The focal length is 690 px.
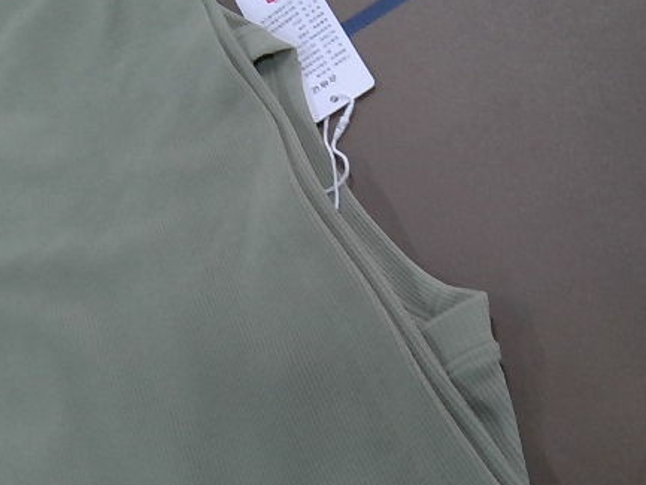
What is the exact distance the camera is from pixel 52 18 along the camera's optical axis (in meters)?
0.43

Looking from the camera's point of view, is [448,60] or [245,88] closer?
[448,60]

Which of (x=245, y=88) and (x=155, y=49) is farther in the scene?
(x=155, y=49)

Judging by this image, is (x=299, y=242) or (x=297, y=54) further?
(x=297, y=54)

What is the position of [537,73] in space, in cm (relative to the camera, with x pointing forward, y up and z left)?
(29.0, 7.1, -9.0)

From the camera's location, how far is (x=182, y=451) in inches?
11.27

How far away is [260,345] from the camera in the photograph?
0.29 metres

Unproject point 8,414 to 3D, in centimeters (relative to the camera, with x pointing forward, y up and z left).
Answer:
(33.0, -8.2, 15.0)

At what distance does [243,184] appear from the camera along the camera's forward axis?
1.062 ft

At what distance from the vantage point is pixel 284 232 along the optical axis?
0.30 meters

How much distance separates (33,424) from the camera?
0.32 meters

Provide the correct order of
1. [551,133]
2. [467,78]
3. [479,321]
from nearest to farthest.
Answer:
1. [479,321]
2. [551,133]
3. [467,78]

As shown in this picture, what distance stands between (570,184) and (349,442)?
0.431 ft

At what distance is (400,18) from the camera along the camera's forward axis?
328 mm

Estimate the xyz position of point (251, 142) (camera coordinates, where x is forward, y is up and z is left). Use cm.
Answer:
(33.0, 4.7, 3.4)

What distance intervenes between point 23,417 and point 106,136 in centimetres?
14.8

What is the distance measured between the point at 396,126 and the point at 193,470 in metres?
0.17

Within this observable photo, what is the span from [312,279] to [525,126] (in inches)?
4.27

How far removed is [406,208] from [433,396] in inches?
3.35

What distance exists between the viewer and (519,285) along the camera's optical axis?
0.859 ft

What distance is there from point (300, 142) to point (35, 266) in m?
0.15

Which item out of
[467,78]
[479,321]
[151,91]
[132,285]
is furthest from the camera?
[151,91]

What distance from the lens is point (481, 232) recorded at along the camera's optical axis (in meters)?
0.28
